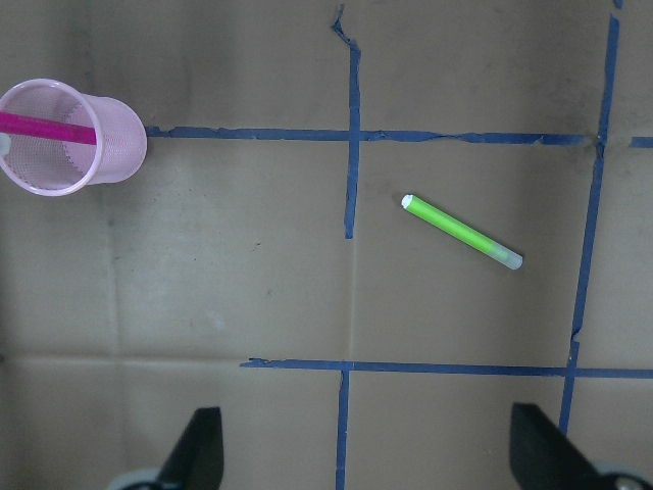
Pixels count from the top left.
The surface at column 149, row 401 is at a depth of 51.4 centimetres.
The 3D distance between the surface at column 149, row 401 and the surface at column 157, row 302 comes to 11.4 centimetres.
The direct distance between the surface at column 507, row 275 and the surface at column 517, row 346 works out to 7.9 centimetres.
In this image, the depth of the surface at column 295, row 196 is roughly 46.9 centimetres.
The Euclidean distance from the surface at column 438, row 200 to the surface at column 295, row 196 measures 14.2 centimetres.
